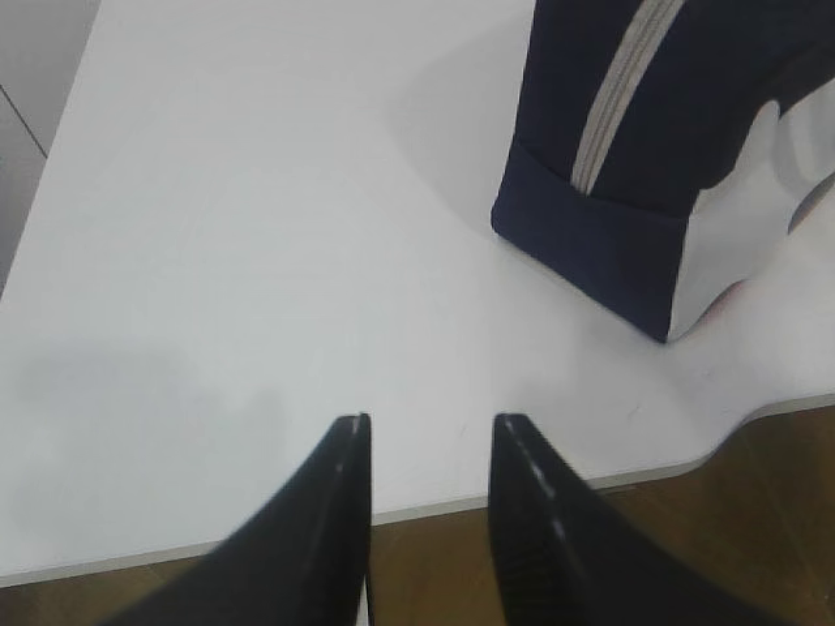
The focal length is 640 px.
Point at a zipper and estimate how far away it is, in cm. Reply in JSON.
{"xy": [619, 74], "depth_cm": 28.2}
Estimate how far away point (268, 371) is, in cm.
40.1
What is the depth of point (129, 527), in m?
0.346
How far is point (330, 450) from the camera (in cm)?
10.0
